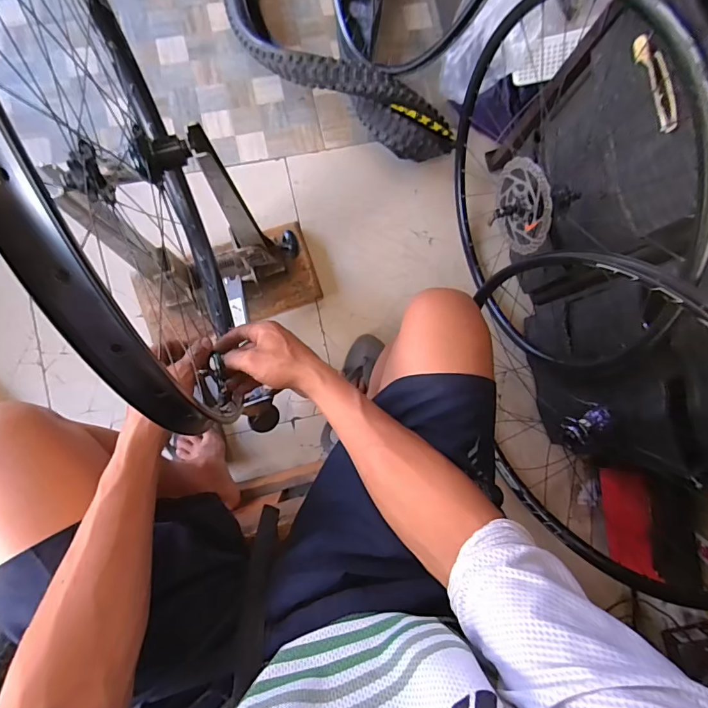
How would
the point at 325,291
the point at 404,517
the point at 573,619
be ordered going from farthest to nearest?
the point at 325,291, the point at 404,517, the point at 573,619

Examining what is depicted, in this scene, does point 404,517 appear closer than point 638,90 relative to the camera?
Yes

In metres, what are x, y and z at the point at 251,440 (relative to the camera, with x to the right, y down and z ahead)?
(-0.226, 0.192, 0.977)

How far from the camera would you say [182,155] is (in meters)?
0.48

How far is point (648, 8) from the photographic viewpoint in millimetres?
494

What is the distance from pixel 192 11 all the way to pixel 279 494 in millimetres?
1121

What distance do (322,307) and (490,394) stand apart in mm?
591

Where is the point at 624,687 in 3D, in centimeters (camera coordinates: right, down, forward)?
(13.7, 16.8, 22.1)

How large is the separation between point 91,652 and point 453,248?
0.94 metres

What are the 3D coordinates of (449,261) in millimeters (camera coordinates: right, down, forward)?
(224, -215, 1026)

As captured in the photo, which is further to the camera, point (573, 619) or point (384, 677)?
point (384, 677)

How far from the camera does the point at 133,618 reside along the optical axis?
361mm

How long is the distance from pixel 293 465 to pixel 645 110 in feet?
2.84

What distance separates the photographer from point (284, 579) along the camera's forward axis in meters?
0.46

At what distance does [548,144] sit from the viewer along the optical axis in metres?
0.83

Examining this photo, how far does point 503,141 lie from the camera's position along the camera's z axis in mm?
1019

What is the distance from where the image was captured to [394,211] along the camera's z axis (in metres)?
1.04

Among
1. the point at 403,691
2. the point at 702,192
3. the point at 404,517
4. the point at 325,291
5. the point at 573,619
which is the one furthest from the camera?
the point at 325,291

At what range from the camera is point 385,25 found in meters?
1.09

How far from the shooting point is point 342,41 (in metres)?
1.03

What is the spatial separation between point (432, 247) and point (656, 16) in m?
0.58

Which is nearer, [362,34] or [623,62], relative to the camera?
[623,62]

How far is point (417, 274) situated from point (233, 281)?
0.42 meters
